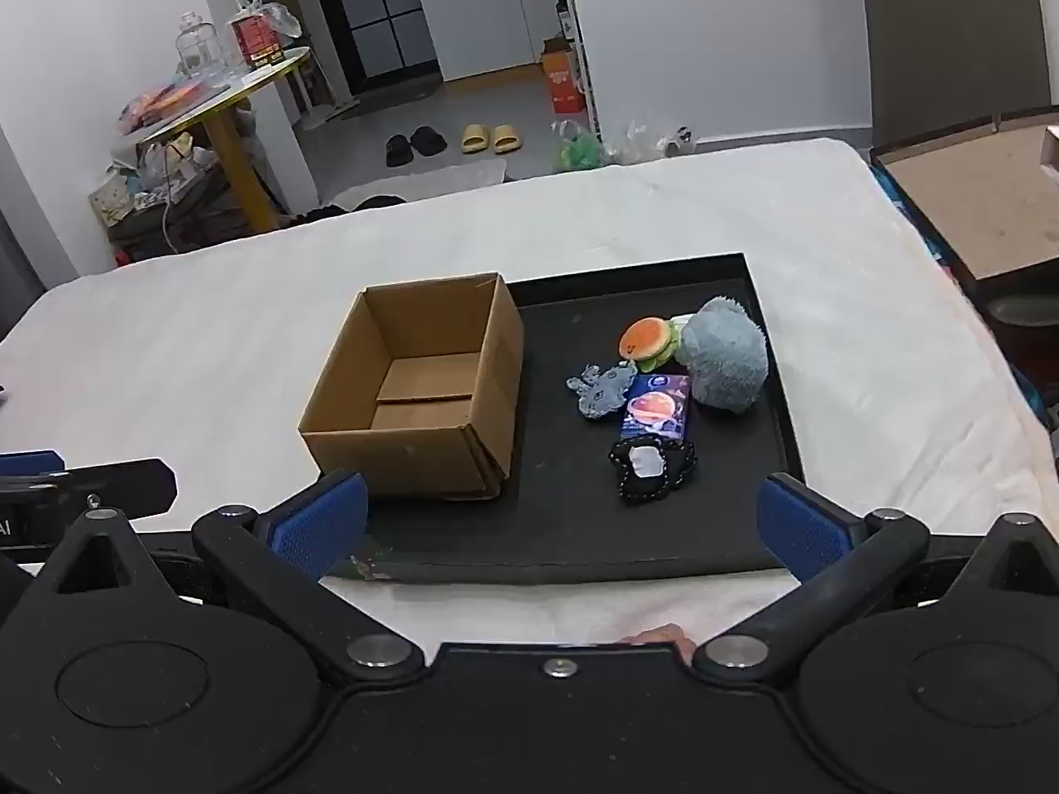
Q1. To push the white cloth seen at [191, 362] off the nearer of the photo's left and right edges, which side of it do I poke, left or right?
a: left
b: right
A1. b

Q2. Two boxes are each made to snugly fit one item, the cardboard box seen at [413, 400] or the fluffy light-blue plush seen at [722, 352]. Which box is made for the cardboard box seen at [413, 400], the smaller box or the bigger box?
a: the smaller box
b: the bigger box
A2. b

